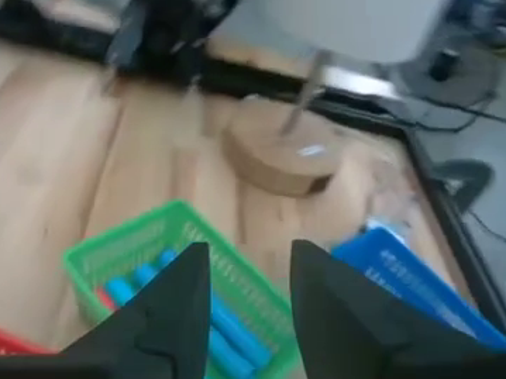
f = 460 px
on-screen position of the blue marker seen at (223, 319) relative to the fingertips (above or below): Below
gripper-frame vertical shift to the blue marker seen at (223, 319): Down: 6.5 inches
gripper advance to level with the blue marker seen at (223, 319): 7.6 inches
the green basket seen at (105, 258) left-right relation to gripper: Left
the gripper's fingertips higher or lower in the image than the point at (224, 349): Higher
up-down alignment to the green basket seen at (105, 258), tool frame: Down: 4.5 inches
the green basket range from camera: 13.2 inches
